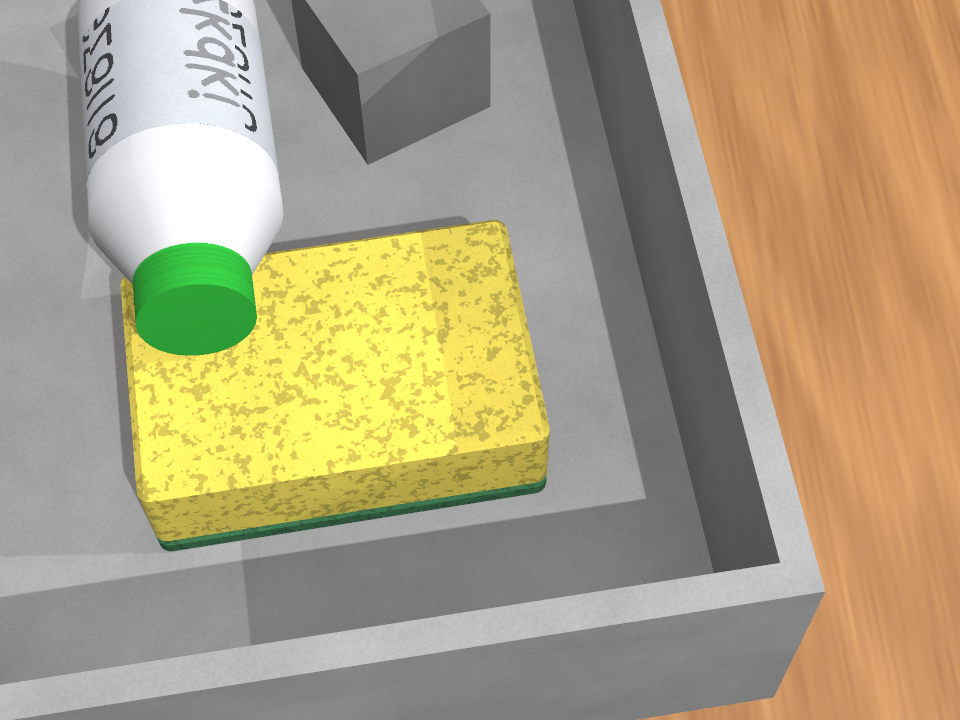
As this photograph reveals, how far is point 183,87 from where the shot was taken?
1.390ft

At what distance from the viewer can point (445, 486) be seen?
432 millimetres

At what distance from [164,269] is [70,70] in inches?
5.61

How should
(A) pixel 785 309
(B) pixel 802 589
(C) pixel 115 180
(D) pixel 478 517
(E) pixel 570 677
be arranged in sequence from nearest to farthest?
(B) pixel 802 589
(E) pixel 570 677
(C) pixel 115 180
(D) pixel 478 517
(A) pixel 785 309

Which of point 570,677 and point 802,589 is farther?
point 570,677

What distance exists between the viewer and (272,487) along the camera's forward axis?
415 millimetres

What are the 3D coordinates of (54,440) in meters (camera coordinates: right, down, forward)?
(-0.117, 0.022, 0.456)

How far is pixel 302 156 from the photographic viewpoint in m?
0.502

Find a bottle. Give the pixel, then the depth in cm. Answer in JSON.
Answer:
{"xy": [180, 162], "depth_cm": 41.0}

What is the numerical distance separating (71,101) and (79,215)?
1.70 inches

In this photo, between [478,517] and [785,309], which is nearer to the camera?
[478,517]

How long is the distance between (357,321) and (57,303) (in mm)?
100

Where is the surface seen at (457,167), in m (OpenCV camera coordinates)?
(-0.007, -0.058, 0.499)

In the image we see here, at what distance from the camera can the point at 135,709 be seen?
35.1cm

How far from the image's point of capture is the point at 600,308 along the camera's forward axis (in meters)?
0.475

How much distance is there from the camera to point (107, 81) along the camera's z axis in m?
0.432

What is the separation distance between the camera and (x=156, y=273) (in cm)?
40.5

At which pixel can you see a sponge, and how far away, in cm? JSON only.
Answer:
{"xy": [345, 393], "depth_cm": 42.3}

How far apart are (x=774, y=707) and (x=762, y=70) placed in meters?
0.206
